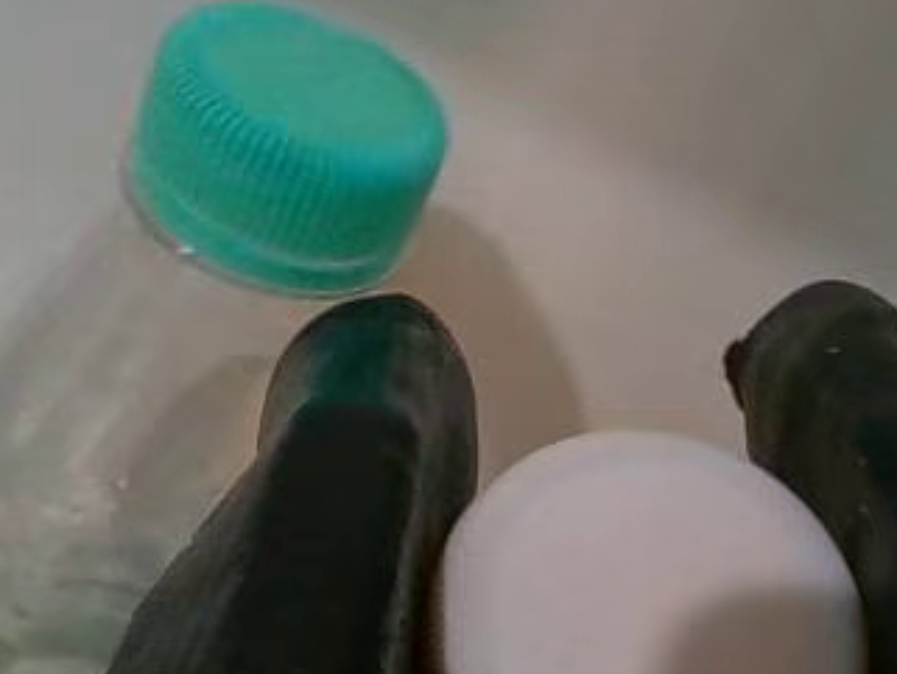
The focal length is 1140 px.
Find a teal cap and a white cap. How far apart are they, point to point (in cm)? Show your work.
Teal cap: at (292, 144), depth: about 10.1 cm
White cap: at (652, 633), depth: about 6.8 cm
Gap in the image plane: about 4.4 cm
Depth gap = 10.1 - 6.8 = 3.3 cm
Total distance = sqrt(gap in the image plane^2 + depth gap^2) = sqrt(4.4^2 + 3.3^2) = 5.5 cm
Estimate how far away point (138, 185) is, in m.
0.11
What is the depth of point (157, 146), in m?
0.10
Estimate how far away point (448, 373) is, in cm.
9.2
